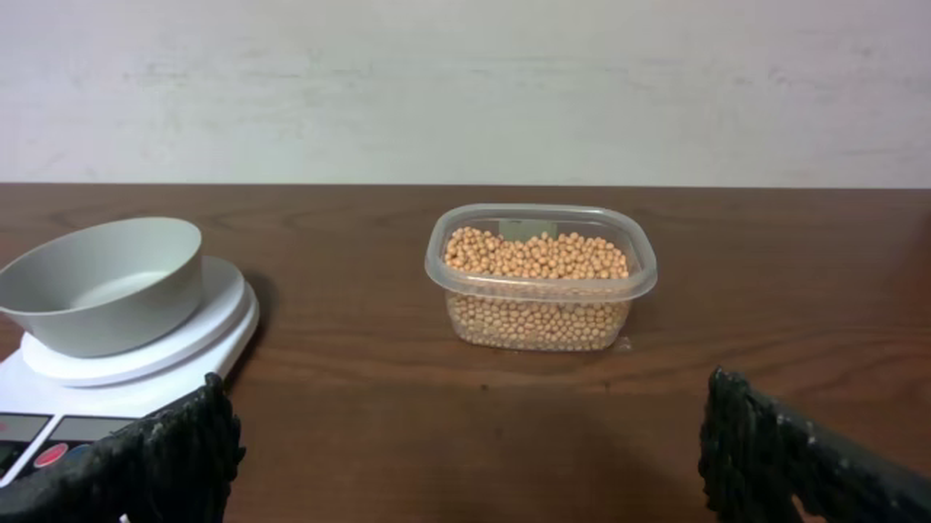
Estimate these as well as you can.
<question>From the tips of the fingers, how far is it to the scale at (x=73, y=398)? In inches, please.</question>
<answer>Estimated at 12.4 in.</answer>
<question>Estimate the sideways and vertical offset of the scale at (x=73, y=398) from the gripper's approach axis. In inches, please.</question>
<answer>Move 9.5 in to the left and 5.1 in down.</answer>
